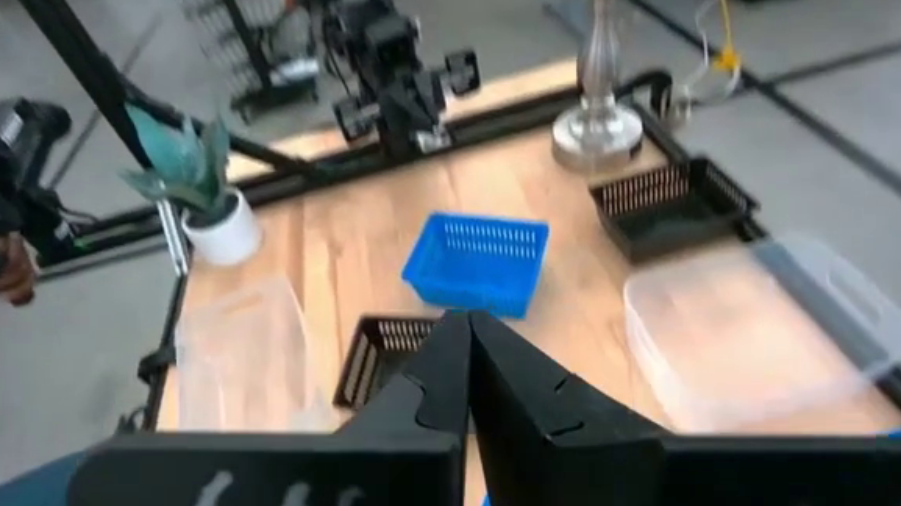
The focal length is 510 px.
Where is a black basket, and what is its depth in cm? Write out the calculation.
Pixel: (675, 206)
Edge pixels: (604, 228), (741, 187)
Apparent span = sqrt((741 - 604)^2 + (228 - 187)^2) = 143 px
Actual span ≈ 16.3 cm
Distance from the camera = focal length * actual span / apparent span = 510 * 16.3 / 143 = 58.1 cm
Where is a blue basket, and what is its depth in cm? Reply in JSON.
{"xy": [473, 263], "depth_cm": 64.9}
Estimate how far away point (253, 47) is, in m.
2.50
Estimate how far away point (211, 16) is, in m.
2.47
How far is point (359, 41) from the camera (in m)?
0.59
